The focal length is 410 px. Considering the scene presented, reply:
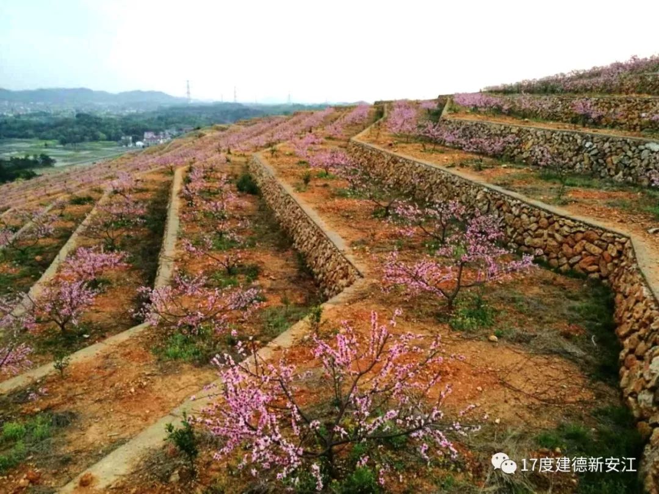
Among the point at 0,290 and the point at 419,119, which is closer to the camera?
the point at 0,290

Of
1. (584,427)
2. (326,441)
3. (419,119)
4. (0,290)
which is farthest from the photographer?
(419,119)

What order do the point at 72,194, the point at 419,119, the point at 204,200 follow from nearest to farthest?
1. the point at 204,200
2. the point at 72,194
3. the point at 419,119

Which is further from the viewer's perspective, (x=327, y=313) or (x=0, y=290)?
(x=0, y=290)

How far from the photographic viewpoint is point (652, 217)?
34.8 ft

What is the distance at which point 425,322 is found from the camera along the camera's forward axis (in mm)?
8375

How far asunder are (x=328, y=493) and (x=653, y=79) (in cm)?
2508

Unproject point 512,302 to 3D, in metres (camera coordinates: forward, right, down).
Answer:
(9.05, 4.06, 1.22)

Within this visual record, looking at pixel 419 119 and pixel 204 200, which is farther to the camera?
pixel 419 119

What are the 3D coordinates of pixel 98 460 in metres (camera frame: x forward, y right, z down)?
(6.07, -3.43, 3.16)

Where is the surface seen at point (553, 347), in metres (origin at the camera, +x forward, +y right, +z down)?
(7.43, 4.07, 1.82)

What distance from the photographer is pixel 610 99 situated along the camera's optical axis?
765 inches

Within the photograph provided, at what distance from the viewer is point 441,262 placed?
11.0 m

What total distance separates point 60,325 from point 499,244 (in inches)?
510

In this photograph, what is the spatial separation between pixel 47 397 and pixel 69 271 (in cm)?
759

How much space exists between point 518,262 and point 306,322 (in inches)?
208

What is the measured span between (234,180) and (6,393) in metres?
18.3

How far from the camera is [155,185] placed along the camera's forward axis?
88.9 ft

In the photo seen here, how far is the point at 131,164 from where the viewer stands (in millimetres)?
47281

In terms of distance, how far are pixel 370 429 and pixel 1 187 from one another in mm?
66494

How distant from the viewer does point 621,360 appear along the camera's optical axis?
6766 mm

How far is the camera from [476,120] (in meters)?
24.7

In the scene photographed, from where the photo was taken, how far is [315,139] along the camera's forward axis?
3123 cm
